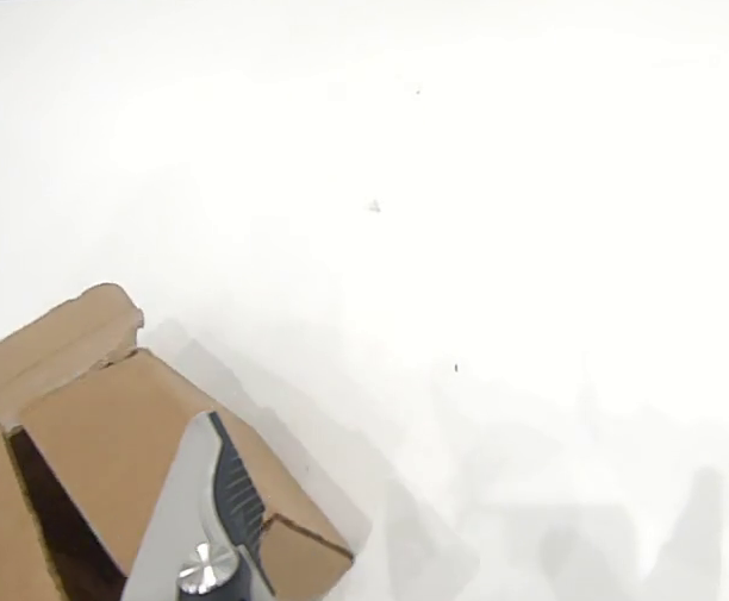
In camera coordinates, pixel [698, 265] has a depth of 9.0 inches.
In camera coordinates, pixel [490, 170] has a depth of 11.7 inches.
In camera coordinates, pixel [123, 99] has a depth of 17.5 inches.
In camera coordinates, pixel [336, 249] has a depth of 12.1 inches.
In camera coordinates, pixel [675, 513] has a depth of 7.2 inches.
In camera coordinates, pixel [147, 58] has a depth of 18.1 inches.
